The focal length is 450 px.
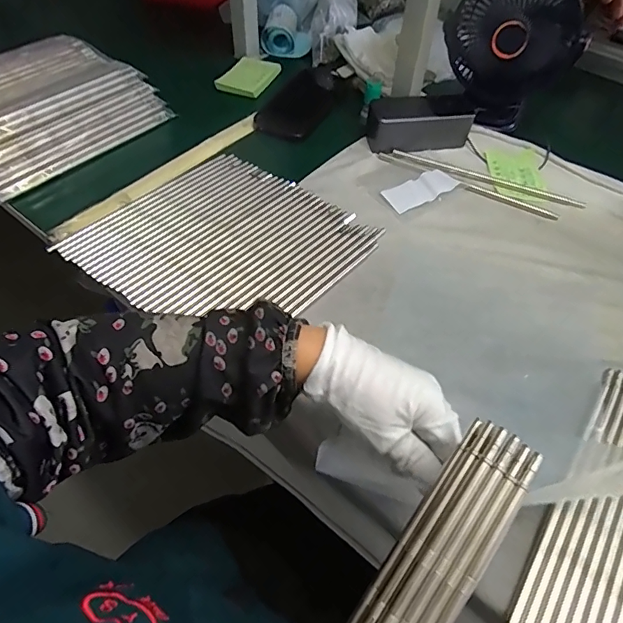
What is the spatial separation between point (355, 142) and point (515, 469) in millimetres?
489

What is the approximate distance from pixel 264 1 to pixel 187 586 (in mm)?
859

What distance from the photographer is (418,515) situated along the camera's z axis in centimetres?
24.4

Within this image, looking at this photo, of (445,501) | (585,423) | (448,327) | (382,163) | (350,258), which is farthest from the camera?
(382,163)

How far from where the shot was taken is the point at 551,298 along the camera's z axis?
0.459 m

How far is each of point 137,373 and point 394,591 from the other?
18.1 cm

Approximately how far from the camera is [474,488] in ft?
0.757

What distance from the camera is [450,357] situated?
410 millimetres

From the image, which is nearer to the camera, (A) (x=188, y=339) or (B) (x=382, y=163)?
(A) (x=188, y=339)

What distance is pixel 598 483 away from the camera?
0.336 m

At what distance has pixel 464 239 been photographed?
20.06 inches

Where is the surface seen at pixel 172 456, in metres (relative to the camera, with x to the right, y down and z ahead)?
(-0.213, 0.221, 0.689)

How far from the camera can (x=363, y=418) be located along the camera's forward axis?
271 mm

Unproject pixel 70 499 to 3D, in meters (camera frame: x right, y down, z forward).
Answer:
(-0.332, 0.259, 0.621)

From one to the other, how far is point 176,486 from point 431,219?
21.04 inches

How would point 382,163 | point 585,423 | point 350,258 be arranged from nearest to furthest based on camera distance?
point 585,423 → point 350,258 → point 382,163

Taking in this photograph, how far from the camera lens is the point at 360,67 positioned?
2.401 feet

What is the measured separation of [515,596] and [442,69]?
708 millimetres

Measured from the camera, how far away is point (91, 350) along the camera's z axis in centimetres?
26.0

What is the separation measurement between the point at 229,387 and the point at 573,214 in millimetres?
476

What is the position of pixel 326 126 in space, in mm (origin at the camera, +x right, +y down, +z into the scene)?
(21, -263, 639)

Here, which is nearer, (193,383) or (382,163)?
(193,383)
